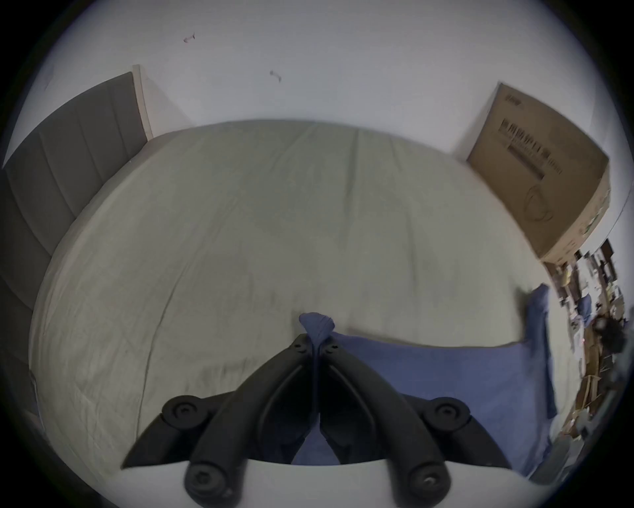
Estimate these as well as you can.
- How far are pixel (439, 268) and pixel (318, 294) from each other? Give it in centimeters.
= 17.9
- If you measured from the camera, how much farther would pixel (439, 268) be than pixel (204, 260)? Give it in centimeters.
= 3.5
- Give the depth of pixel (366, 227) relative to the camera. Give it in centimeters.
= 25.6
